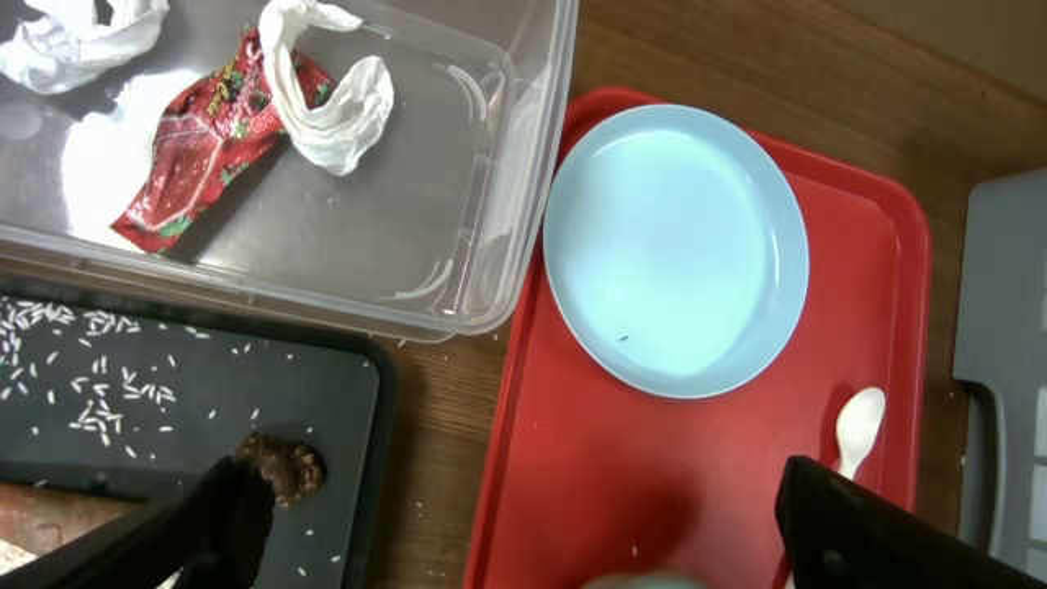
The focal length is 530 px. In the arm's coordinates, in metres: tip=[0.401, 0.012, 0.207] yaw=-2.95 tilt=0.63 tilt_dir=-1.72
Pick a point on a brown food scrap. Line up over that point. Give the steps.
Brown food scrap: pixel (288, 460)
Going straight down, the gripper lands at: (432, 405)
Gap right in the picture ≈ -0.073 m
Gap up in the picture ≈ -0.026 m
Picture right, in the arm's axes = (cos(yaw), sin(yaw)) = (cos(-2.95), sin(-2.95)) = (-0.982, -0.190)
Picture up, in the arm's axes = (-sin(yaw), cos(yaw)) = (0.190, -0.982)
Move = gap right * picture right + gap up * picture up = -0.073 * (-0.982, -0.190) + (-0.026) * (0.190, -0.982) = (0.067, 0.039) m
Goal = tip + move = (0.401, 0.012) + (0.067, 0.039) = (0.468, 0.051) m
Length of the move = sqrt(0.067^2 + 0.039^2) = 0.078 m
Lined up before the move (within 0.02 m)? 0.078 >= 0.02, so no
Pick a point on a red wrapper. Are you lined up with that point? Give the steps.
Red wrapper: pixel (220, 128)
Going straight down, the gripper lands at: (432, 405)
Gap right in the picture ≈ -0.116 m
Gap up in the picture ≈ 0.143 m
Picture right, in the arm's axes = (cos(yaw), sin(yaw)) = (cos(-2.95), sin(-2.95)) = (-0.982, -0.190)
Picture up, in the arm's axes = (-sin(yaw), cos(yaw)) = (0.190, -0.982)
Move = gap right * picture right + gap up * picture up = -0.116 * (-0.982, -0.190) + 0.143 * (0.190, -0.982) = (0.141, -0.118) m
Goal = tip + move = (0.401, 0.012) + (0.141, -0.118) = (0.542, -0.106) m
Length of the move = sqrt(0.141^2 + (-0.118)^2) = 0.184 m
Lined up (within 0.02 m)? 0.184 >= 0.02, so no
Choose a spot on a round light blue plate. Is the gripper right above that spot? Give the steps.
Round light blue plate: pixel (678, 264)
Going straight down, the gripper lands at: (432, 405)
Gap right in the picture ≈ 0.155 m
Gap up in the picture ≈ 0.090 m
Picture right, in the arm's axes = (cos(yaw), sin(yaw)) = (cos(-2.95), sin(-2.95)) = (-0.982, -0.190)
Picture up, in the arm's axes = (-sin(yaw), cos(yaw)) = (0.190, -0.982)
Move = gap right * picture right + gap up * picture up = 0.155 * (-0.982, -0.190) + 0.090 * (0.190, -0.982) = (-0.135, -0.118) m
Goal = tip + move = (0.401, 0.012) + (-0.135, -0.118) = (0.266, -0.106) m
Length of the move = sqrt((-0.135)^2 + (-0.118)^2) = 0.179 m
Lined up (within 0.02 m)? 0.179 >= 0.02, so no
